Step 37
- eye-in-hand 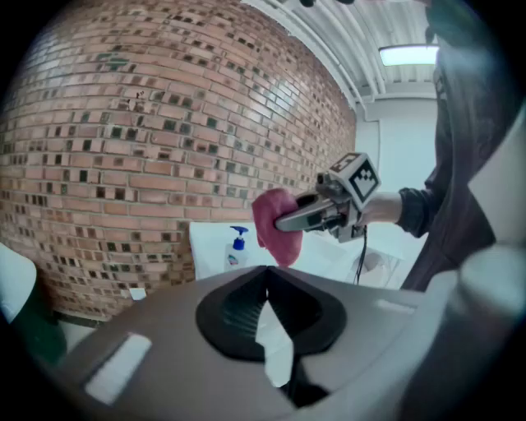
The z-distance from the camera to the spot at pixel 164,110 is 34.7 centimeters.
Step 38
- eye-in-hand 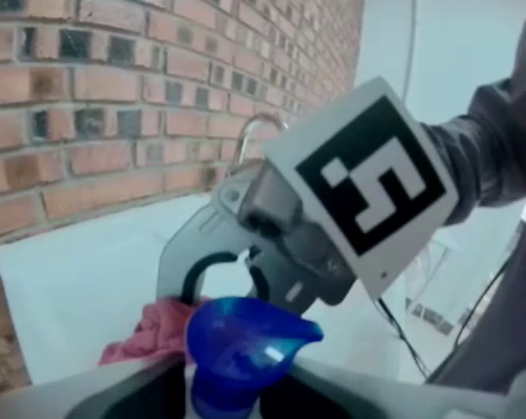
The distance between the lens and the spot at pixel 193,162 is 52.2 centimeters.
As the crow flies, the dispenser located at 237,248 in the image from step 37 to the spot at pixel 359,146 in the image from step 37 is 225.1 centimeters.
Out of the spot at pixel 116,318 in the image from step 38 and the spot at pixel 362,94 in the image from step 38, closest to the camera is the spot at pixel 362,94 in the image from step 38.
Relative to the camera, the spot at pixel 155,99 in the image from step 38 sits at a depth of 38.1 centimeters.
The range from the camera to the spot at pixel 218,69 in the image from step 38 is 49.3 centimeters.
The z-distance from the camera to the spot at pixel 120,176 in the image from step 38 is 36.5 centimeters.
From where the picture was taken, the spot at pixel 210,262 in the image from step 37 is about 37.5 centimeters away.
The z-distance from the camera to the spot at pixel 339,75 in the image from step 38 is 128.9 centimeters.
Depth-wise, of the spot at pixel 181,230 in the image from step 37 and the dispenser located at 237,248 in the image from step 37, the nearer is the dispenser located at 237,248 in the image from step 37.
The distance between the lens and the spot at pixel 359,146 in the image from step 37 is 154.3 centimeters.
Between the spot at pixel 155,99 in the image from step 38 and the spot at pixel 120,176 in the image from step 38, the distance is 16.3 centimeters.
